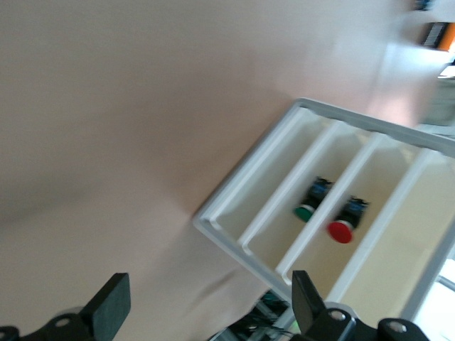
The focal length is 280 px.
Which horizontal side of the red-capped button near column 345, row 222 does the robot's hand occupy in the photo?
left
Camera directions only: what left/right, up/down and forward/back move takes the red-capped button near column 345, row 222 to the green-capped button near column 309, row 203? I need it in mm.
40 millimeters left; 23 millimeters up; 45 millimeters forward
